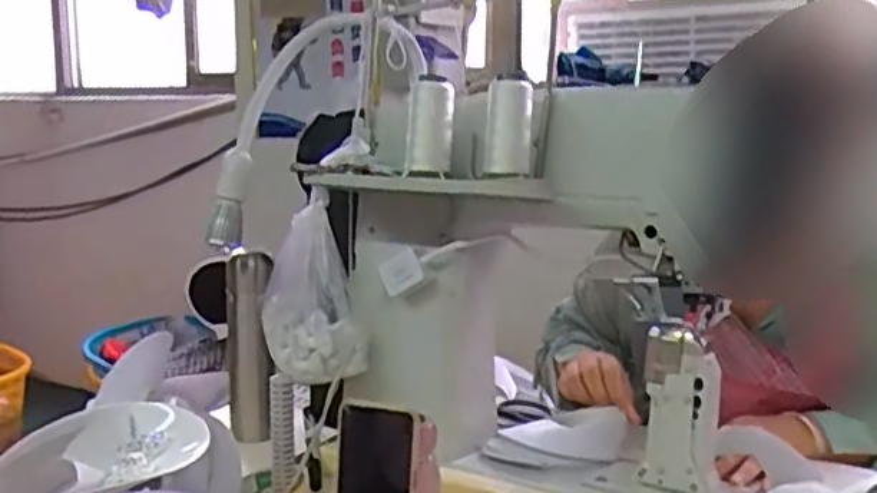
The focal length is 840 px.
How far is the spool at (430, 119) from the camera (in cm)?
89.2
